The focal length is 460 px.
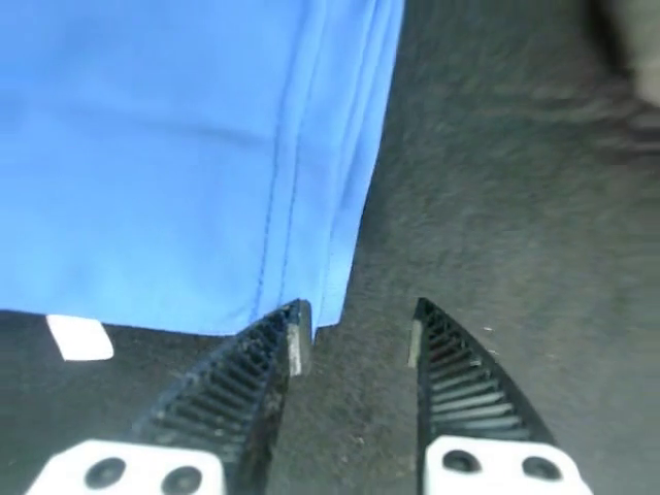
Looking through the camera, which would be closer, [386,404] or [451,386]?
[451,386]

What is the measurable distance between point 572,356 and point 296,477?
11.7 centimetres

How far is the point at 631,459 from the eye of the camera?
0.601ft

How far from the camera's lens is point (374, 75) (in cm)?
13.2

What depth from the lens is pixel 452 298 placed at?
0.158 metres

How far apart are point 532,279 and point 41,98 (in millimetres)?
161

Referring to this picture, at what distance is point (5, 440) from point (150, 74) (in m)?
0.159

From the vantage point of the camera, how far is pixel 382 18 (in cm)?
12.8

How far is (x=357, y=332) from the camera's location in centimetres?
16.4

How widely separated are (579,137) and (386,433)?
0.124m

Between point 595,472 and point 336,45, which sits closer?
point 336,45

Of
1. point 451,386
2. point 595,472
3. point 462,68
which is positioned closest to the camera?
point 451,386

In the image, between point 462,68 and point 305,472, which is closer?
point 462,68

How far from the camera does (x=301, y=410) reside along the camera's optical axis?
0.177m

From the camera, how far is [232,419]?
87 mm

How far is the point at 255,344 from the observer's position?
107 millimetres

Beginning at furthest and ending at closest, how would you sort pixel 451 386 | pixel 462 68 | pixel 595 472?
pixel 595 472, pixel 462 68, pixel 451 386

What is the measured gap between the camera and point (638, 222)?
14.6cm

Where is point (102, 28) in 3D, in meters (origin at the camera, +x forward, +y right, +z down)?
(0.132, -0.068, -0.062)

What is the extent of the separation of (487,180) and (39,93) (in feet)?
0.441

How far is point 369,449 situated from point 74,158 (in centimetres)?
14.5

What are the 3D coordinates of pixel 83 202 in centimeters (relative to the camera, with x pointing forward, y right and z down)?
(14.0, -7.7, -1.4)

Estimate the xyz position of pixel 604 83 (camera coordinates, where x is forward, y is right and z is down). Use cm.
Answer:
(13.1, 7.4, -4.6)
